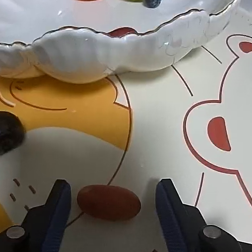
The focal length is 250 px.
Measured end to end, the red date at pixel 109,202 is approximately 3.2 cm.
The scalloped white bowl at pixel 189,39 has a depth from the camera of 13.2 cm.
